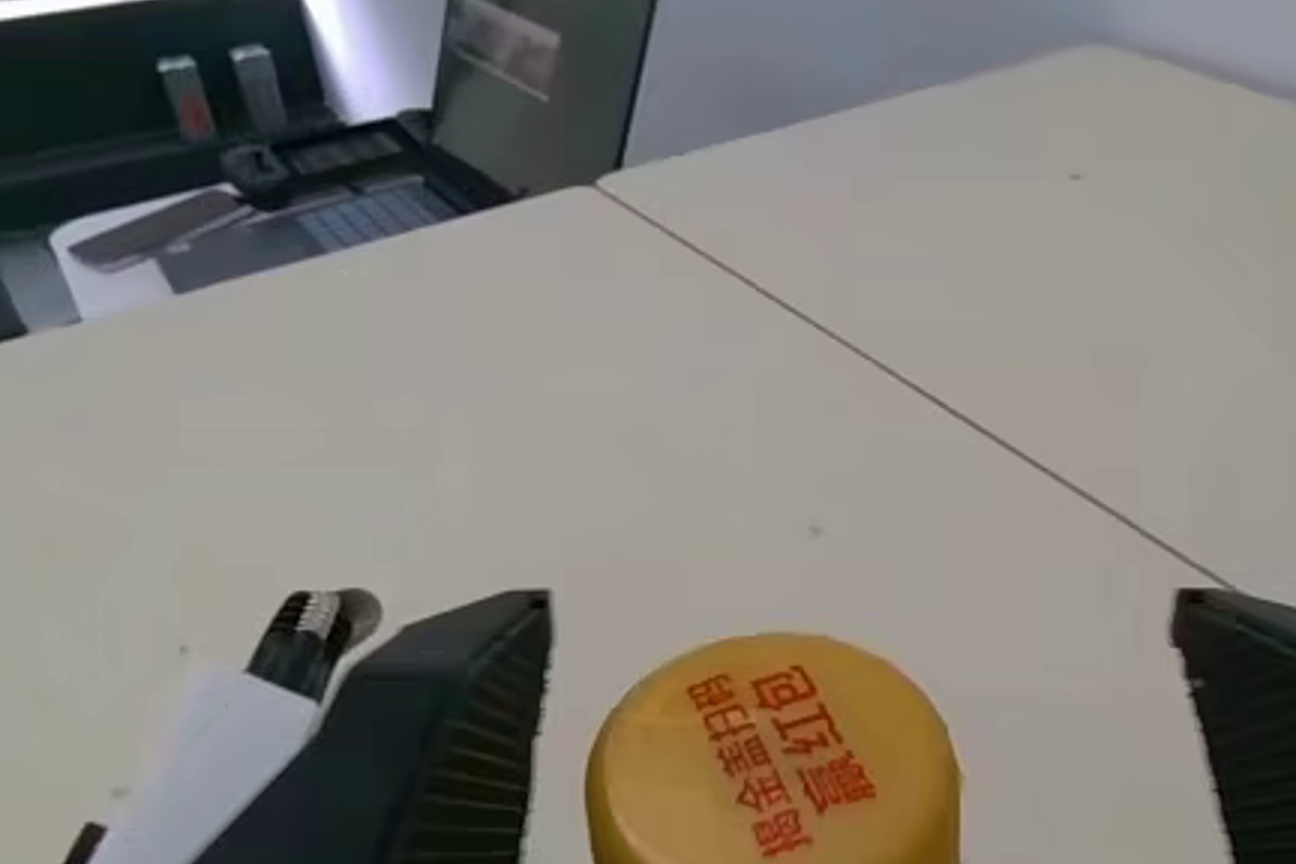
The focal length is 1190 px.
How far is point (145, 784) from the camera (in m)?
0.13
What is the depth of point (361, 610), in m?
0.17
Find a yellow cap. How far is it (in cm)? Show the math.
Position in the image: (772, 772)
Opposite edges: (592, 848), (958, 848)
Size in pixels = 958 − 592 = 366 px
Real size ≈ 2.7 cm
Distance from the camera = focal length × real size / size in pixels = 1190 × 2.7 / 366 = 8.8 cm
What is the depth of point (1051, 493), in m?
0.39
